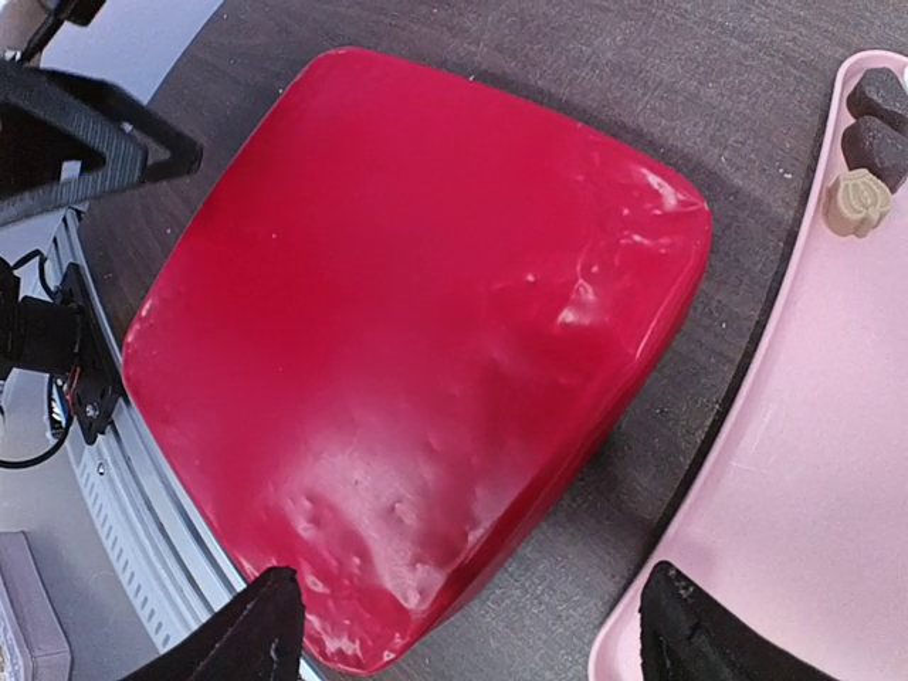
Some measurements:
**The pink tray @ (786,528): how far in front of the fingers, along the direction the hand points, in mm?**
35

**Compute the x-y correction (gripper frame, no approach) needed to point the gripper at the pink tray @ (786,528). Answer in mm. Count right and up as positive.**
+115, -30

